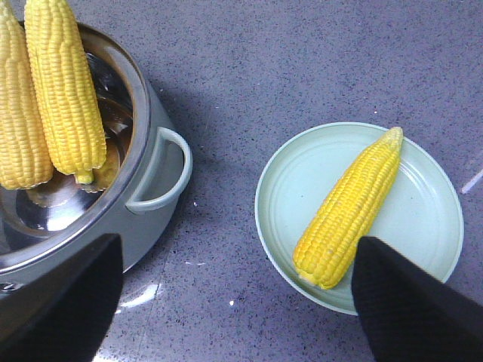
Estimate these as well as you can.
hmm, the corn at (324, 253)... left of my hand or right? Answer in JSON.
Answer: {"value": "right"}
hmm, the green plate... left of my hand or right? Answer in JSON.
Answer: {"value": "right"}
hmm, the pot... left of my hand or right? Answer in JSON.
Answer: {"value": "left"}
